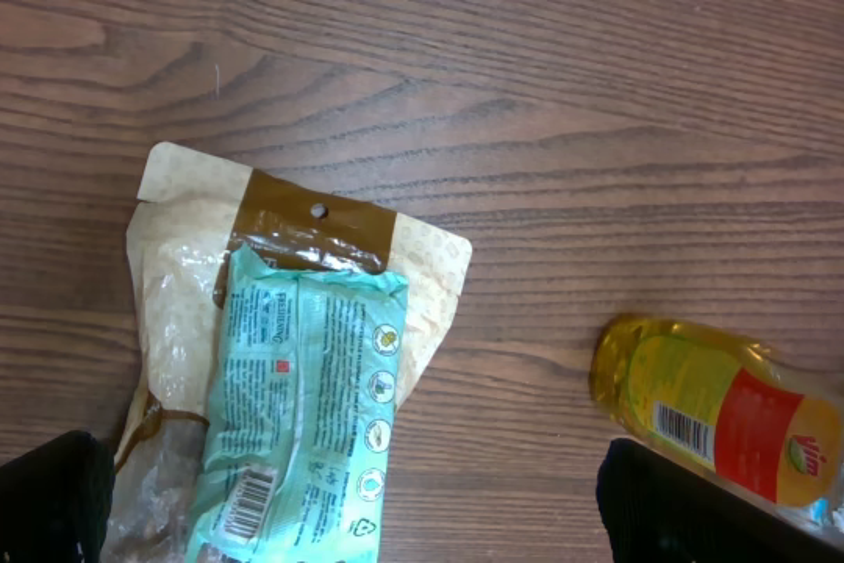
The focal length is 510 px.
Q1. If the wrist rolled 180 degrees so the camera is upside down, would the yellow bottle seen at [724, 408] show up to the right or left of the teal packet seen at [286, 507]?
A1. left

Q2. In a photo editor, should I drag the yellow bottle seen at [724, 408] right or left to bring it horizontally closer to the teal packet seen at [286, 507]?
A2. left

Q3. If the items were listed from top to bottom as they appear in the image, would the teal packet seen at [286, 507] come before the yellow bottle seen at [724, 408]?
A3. no

